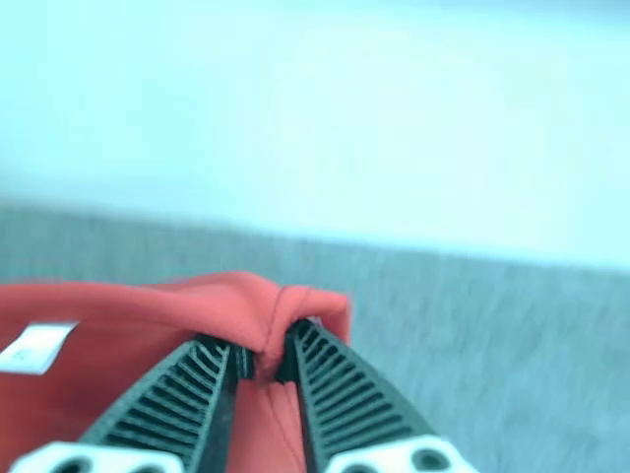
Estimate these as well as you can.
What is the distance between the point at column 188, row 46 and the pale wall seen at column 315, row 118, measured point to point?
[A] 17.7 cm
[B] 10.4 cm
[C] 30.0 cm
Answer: B
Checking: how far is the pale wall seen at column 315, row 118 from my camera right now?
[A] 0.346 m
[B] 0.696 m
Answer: A
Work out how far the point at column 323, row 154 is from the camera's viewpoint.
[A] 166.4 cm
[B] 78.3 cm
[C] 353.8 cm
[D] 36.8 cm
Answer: D
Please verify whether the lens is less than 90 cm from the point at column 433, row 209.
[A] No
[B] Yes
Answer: B
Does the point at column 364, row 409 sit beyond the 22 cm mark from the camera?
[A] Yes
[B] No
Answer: B
